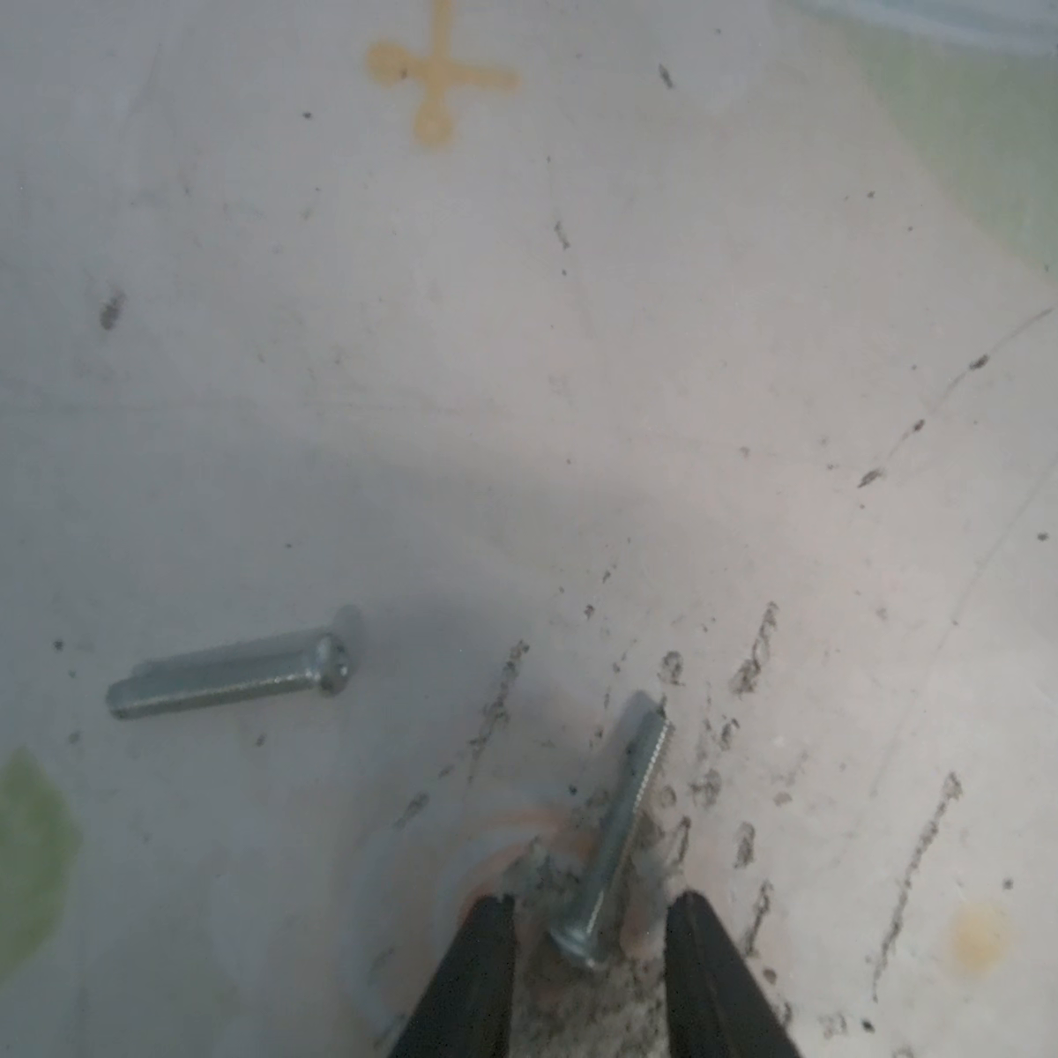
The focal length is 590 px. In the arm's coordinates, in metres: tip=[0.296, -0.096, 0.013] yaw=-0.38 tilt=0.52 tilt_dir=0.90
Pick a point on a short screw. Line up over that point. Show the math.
Short screw: pixel (574, 931)
Where the gripper would land: (584, 890)
Error right in the image: about -0.002 m
Error up in the image: about -0.006 m
Image right, in the arm's axes = (cos(yaw), sin(yaw)) = (cos(-0.38), sin(-0.38)) = (0.929, -0.371)
Image up, in the arm's axes = (-sin(yaw), cos(yaw)) = (0.371, 0.929)
Move = error right * image right + error up * image up = -0.002 * (0.929, -0.371) + (-0.006) * (0.371, 0.929) = (-0.004, -0.005) m
Target = tip + move = (0.296, -0.096) + (-0.004, -0.005) = (0.292, -0.101) m
Length of the move = sqrt((-0.004)^2 + (-0.005)^2) = 0.006 m
Lined up to begin with (within 0.02 m)? 0.006 < 0.02, so yes
